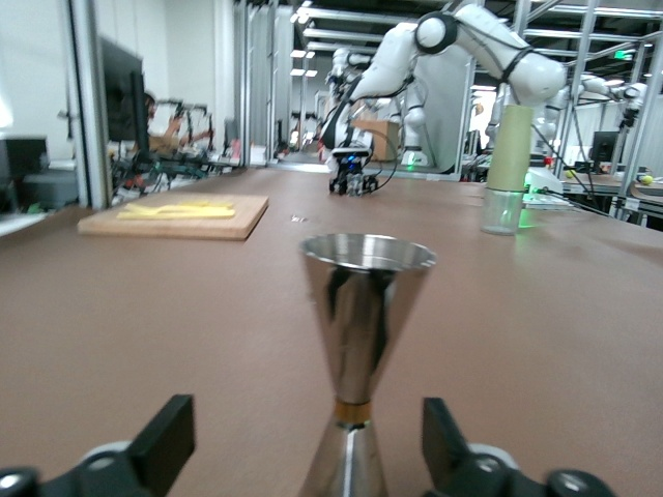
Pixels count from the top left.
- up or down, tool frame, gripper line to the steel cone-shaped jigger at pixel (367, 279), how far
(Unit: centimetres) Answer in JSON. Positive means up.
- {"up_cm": 5.6}
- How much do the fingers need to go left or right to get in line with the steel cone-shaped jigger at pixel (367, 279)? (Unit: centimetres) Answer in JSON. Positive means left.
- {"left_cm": -2.1}
